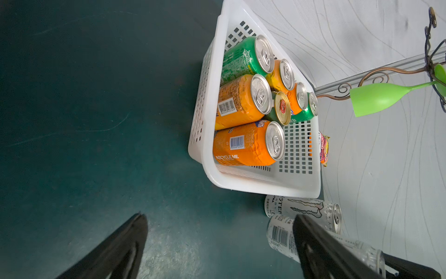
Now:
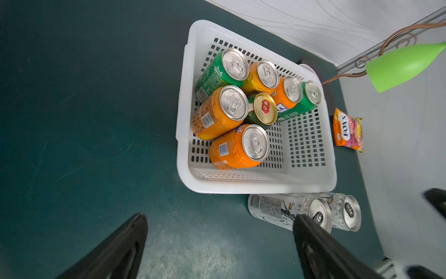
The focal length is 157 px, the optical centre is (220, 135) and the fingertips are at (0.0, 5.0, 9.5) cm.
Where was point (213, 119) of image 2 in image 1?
[237, 107]
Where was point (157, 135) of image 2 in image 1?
[157, 113]
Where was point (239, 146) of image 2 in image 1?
[261, 141]
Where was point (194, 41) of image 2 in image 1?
[227, 14]
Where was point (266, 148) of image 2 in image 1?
[281, 148]
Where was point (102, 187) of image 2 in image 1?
[81, 167]
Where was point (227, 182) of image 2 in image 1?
[243, 179]
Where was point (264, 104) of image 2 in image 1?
[282, 104]
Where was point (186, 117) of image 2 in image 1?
[215, 97]
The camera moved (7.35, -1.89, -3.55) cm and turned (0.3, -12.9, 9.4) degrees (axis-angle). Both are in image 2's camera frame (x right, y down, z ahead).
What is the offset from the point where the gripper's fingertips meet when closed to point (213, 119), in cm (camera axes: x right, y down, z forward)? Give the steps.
In image 1: (237, 107)
Lens distortion: small
Without the rotation = (237, 107) rotated by (-0.3, 12.9, -9.4) degrees = (269, 101)
Disparity in x = 269 - 213 = 56 px
Pixels from centre = 269 - 220 = 49 px
Depth = (focal length × move right - pixels from centre × move ahead) / disparity = (157 × 7.35 - 49 × (-3.55)) / 56 = (1153.95 - (-173.95)) / 56 = 1327.9 / 56 = 23.7 cm
Right of the camera ≈ -1.0 cm
Down from the camera ≈ -2.2 cm
From the fingertips = (right, down, depth) - fingertips = (-1.0, -2.2, 23.7) - (0.0, 5.0, 9.5) = (-1.0, -7.2, 14.2) cm
Between the fingers? no
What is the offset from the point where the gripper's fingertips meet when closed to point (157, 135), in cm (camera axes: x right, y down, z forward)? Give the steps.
In image 1: (157, 113)
Lens distortion: small
Without the rotation = (157, 113) rotated by (-0.3, 12.9, -9.4) degrees = (193, 122)
Disparity in x = 193 - 157 = 36 px
Pixels from centre = 193 - 220 = -27 px
Depth = (focal length × move right - pixels from centre × move ahead) / disparity = (157 × 7.35 - (-27) × (-3.55)) / 36 = (1153.95 - 95.85) / 36 = 1058.1 / 36 = 29.4 cm
Right of the camera = (x - centre x) × depth / focal length = (157 - 220) × 29.4 / 157 = -11.8 cm
Down from the camera = (y - centre y) × depth / focal length = (135 - 135) × 29.4 / 157 = 0.0 cm
From the fingertips = (right, down, depth) - fingertips = (-11.8, 0.0, 29.4) - (0.0, 5.0, 9.5) = (-11.8, -5.0, 19.9) cm
Between the fingers? no
